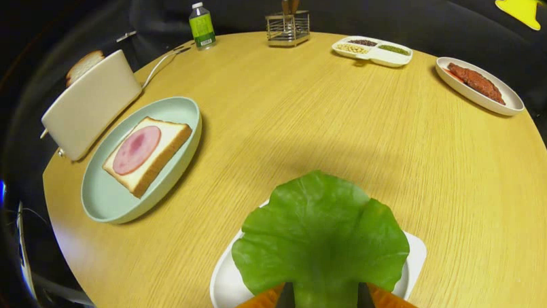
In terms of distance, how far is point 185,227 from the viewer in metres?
0.215

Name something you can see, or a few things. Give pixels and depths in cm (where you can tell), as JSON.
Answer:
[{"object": "pale green plate", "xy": [107, 199]}, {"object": "round wooden tabletop", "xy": [365, 128], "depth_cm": 24.9}, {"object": "cream toaster", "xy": [90, 105]}, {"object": "white tray", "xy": [224, 282], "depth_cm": 15.5}]

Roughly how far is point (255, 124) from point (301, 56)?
0.251 metres

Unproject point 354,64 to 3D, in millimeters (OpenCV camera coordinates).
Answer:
(136, -202, 372)

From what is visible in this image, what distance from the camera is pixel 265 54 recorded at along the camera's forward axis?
47.7cm

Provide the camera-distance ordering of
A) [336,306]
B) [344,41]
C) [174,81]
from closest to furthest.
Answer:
[336,306] < [344,41] < [174,81]

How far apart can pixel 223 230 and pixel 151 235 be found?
0.102 metres

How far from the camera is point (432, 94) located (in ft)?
0.917

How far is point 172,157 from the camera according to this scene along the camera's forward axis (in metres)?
0.268

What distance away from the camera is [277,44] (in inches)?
18.83

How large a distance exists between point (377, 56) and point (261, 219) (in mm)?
391

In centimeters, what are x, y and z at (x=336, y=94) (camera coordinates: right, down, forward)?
(8.5, -10.2, 30.8)

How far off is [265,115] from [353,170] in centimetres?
15.3

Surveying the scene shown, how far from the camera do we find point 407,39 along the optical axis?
45.6 centimetres

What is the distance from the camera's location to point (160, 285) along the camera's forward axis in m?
0.176

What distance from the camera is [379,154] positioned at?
219mm

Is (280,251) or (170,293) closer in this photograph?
(280,251)

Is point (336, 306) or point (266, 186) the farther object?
point (266, 186)
